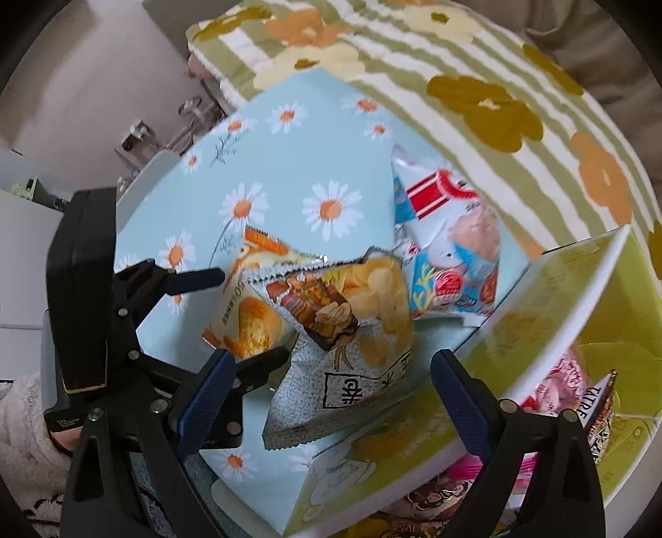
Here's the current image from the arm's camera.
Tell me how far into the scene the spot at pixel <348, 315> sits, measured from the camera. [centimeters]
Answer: Looks like 11.4 centimeters.
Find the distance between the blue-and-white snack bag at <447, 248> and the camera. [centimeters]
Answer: 14.7 centimeters or so.
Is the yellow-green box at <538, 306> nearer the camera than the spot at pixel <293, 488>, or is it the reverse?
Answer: Should be the yellow-green box at <538, 306>.
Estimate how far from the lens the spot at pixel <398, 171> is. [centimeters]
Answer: 16.1 centimeters from the camera.
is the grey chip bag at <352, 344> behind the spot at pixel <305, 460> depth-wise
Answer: No
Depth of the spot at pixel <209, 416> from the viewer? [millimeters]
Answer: Looks like 78 millimeters.
